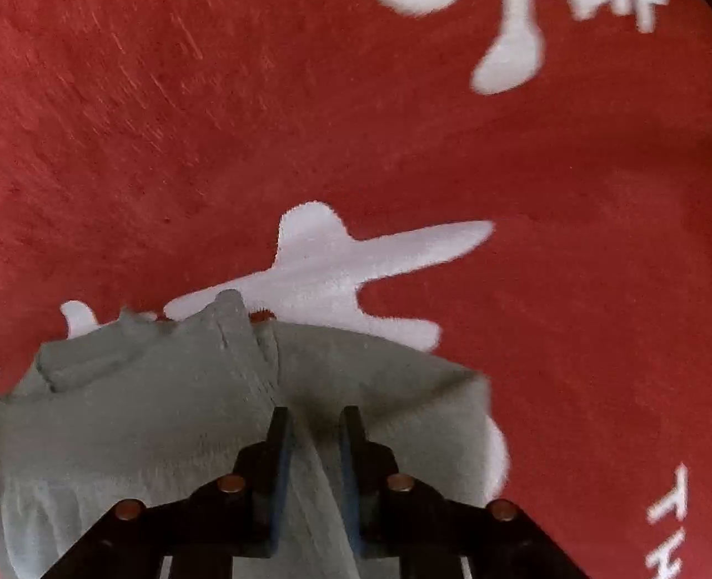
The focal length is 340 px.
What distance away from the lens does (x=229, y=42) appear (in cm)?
7.6

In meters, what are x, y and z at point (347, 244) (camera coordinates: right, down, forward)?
(-0.004, -0.024, 0.181)

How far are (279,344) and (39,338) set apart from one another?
217mm

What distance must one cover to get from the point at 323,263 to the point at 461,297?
75 mm

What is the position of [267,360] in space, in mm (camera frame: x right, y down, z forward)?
(-46, 37, 171)

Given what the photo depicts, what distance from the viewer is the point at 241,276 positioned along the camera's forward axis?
0.192m

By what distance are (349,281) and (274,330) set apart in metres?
0.048

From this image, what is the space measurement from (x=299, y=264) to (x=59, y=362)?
0.205 m

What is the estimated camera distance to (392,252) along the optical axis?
180 mm

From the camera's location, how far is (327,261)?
0.606 ft

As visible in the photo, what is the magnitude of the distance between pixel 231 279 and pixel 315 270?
2.04 inches

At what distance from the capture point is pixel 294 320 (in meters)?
0.181

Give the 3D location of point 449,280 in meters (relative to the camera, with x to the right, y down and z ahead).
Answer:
(0.049, -0.005, 0.174)

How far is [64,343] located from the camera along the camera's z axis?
7.49 inches

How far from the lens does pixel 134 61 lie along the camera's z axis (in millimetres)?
70

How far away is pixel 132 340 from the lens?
0.188 metres

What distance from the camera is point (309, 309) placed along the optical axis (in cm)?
18.1
